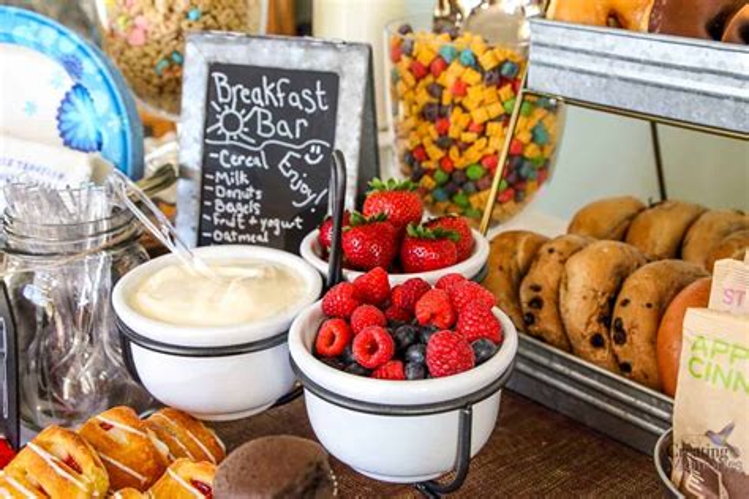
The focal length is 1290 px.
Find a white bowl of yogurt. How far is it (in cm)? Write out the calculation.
Position in the image: (215, 327)
Endpoints: (124, 354), (318, 296)
Apparent span = √((318 - 124)² + (354 - 296)²) = 202 px
Real span ≈ 12.0 cm
Distance = focal length × real span / apparent span = 1290 × 12.0 / 202 = 76.6 cm
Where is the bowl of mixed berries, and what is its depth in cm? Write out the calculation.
Position in the image: (402, 371)
Endpoints: (305, 398), (517, 338)
Apparent span = √((517 - 305)² + (398 - 338)²) = 220 px
Real span ≈ 11.9 cm
Distance = focal length × real span / apparent span = 1290 × 11.9 / 220 = 69.8 cm
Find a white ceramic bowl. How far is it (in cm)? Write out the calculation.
Position in the image: (395, 431)
Endpoints: (305, 400), (495, 422)
Apparent span = √((495 - 305)² + (422 - 400)²) = 191 px
Real span ≈ 10.3 cm
Distance = focal length × real span / apparent span = 1290 × 10.3 / 191 = 69.6 cm
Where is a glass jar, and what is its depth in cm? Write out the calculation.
Position in the image: (466, 119)
Endpoints: (411, 19), (517, 212)
Apparent span = √((517 - 411)² + (212 - 19)²) = 220 px
Real span ≈ 16.8 cm
Distance = focal length × real span / apparent span = 1290 × 16.8 / 220 = 98.5 cm
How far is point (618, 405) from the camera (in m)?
0.81
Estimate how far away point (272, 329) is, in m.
0.75
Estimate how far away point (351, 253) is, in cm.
79.4
